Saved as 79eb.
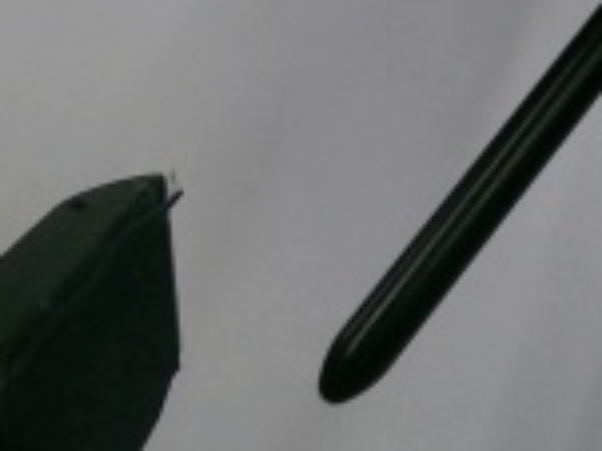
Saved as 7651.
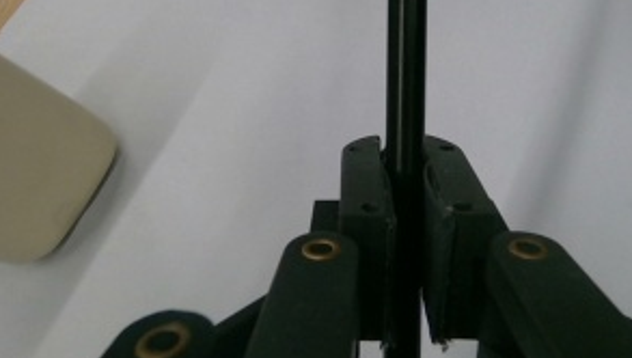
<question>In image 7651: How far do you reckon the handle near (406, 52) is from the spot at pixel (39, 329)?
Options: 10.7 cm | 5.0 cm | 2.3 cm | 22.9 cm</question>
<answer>22.9 cm</answer>
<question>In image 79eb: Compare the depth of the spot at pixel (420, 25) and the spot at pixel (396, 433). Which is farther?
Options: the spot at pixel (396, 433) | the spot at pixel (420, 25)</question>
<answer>the spot at pixel (420, 25)</answer>
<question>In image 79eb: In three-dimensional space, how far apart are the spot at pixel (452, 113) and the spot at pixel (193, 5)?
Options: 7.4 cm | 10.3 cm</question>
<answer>10.3 cm</answer>
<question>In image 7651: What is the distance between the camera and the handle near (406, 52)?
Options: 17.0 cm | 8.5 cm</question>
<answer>8.5 cm</answer>
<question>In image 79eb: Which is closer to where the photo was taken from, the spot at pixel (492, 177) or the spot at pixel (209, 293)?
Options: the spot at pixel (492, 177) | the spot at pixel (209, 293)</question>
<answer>the spot at pixel (492, 177)</answer>
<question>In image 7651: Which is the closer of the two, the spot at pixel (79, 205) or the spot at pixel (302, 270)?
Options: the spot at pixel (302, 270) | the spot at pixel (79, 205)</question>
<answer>the spot at pixel (302, 270)</answer>
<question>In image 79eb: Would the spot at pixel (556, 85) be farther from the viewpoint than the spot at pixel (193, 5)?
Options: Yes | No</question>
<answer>No</answer>
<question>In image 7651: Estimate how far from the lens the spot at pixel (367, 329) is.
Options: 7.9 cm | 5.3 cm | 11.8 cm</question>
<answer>7.9 cm</answer>
